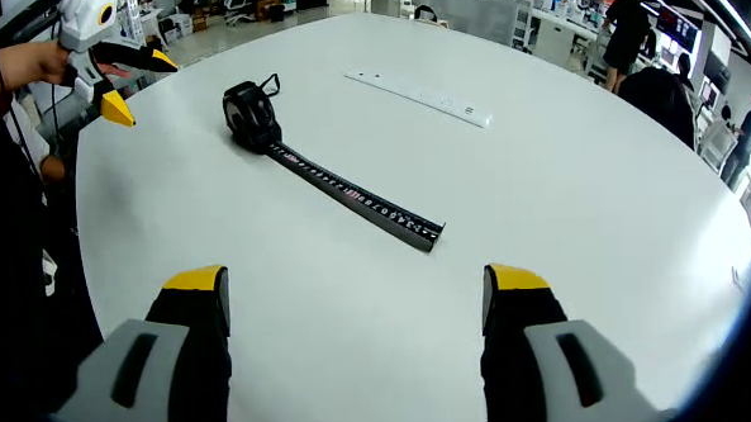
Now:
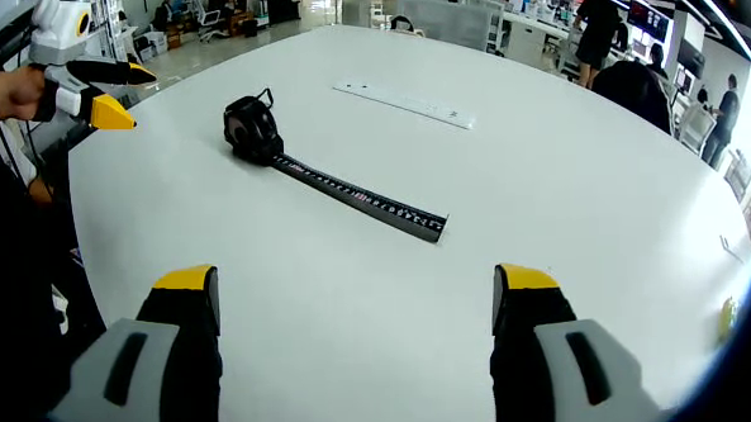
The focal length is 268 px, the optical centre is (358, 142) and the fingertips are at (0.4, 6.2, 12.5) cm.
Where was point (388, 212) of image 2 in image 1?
[380, 214]
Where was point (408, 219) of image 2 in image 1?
[400, 224]
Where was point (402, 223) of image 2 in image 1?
[394, 228]
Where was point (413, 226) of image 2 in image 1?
[405, 232]
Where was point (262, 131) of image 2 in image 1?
[258, 117]
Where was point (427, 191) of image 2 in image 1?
[427, 195]
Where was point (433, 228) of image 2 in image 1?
[427, 236]
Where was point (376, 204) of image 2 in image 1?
[369, 204]
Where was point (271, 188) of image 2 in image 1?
[266, 178]
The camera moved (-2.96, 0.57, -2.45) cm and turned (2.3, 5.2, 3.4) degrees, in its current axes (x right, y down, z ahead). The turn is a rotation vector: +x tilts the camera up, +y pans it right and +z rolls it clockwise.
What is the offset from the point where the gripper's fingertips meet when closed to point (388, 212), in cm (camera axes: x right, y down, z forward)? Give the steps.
Match in image 1: (380, 214)
Lens distortion: small
Without the rotation = (380, 214) rotated by (-2.3, -5.2, -3.4) degrees = (360, 225)
Disparity in x = 360 - 388 = -28 px
Pixels from centre = 360 - 358 = 2 px
Depth = (focal length · move right - pixels from centre · move ahead) / disparity = (268 · (-2.96) - 2 · (-2.45)) / (-28) = (-793.28 - (-4.9)) / (-28) = -788.38 / (-28) = 28.2 cm
Right of the camera ≈ 3.3 cm
Down from the camera ≈ 7.6 cm
From the fingertips = (right, down, depth) - fingertips = (3.3, 7.6, 28.2) - (0.4, 6.2, 12.5) = (2.9, 1.4, 15.7) cm
Would closing now pinch that exact spot? no
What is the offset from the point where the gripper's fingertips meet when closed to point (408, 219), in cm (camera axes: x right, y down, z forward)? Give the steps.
Match in image 1: (400, 224)
Lens distortion: small
Without the rotation = (400, 224) rotated by (-2.3, -5.2, -3.4) degrees = (381, 233)
Disparity in x = 381 - 408 = -27 px
Pixels from centre = 381 - 358 = 23 px
Depth = (focal length · move right - pixels from centre · move ahead) / disparity = (268 · (-2.96) - 23 · (-2.45)) / (-27) = (-793.28 - (-56.35)) / (-27) = -736.93 / (-27) = 27.3 cm
Right of the camera ≈ 5.4 cm
Down from the camera ≈ 8.2 cm
From the fingertips = (right, down, depth) - fingertips = (5.4, 8.2, 27.3) - (0.4, 6.2, 12.5) = (5.0, 2.0, 14.8) cm
Would closing now pinch that exact spot? no
